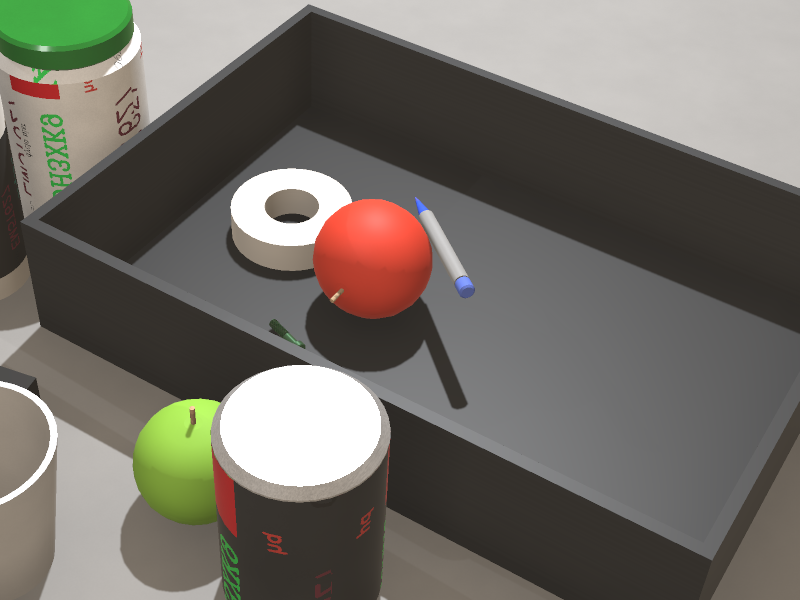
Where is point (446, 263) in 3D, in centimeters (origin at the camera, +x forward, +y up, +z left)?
(71.0, 1.9, -2.4)

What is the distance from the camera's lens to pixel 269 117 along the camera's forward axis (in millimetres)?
858

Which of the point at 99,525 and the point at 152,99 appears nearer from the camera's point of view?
the point at 99,525

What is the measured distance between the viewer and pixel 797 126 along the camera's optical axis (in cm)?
91.2

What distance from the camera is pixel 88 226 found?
0.73 metres

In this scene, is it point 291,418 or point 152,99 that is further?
point 152,99

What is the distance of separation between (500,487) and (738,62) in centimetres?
48.4

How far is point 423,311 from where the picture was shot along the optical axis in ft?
2.50

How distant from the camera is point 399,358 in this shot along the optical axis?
733 millimetres

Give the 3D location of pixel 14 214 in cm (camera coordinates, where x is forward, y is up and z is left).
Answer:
(73.7, 4.7, 21.0)

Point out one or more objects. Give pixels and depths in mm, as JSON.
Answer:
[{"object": "can", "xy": [301, 486], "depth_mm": 531}]

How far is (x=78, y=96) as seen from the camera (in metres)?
0.71

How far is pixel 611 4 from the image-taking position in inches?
40.03

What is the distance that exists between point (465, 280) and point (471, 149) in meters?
0.17

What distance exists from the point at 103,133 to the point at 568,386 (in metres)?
0.29

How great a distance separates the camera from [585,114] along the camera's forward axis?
782mm

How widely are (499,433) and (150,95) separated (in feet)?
1.20

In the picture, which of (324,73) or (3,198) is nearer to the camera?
(3,198)
